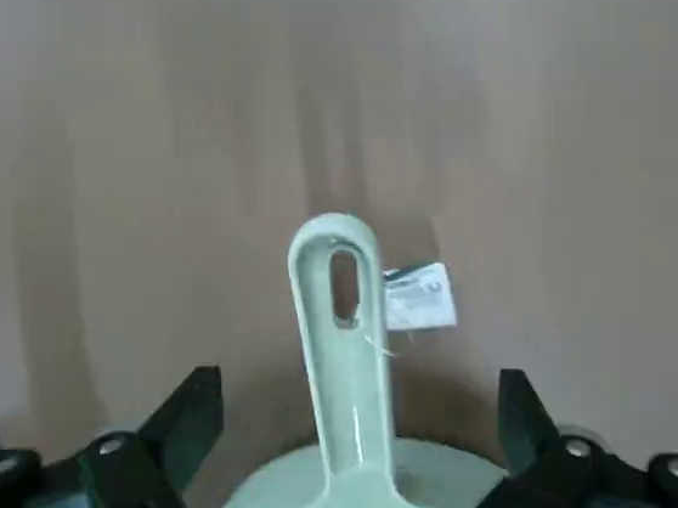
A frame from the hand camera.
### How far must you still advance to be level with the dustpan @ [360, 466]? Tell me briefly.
The dustpan @ [360, 466] is 1.7 in ahead.

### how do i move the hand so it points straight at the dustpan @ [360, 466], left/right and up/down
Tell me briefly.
I'd say 0.2 in left and 2.4 in down.

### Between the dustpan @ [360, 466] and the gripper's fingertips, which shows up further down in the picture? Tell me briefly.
The dustpan @ [360, 466] is further down in the picture.

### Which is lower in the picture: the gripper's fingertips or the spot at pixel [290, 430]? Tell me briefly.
The spot at pixel [290, 430] is lower in the picture.

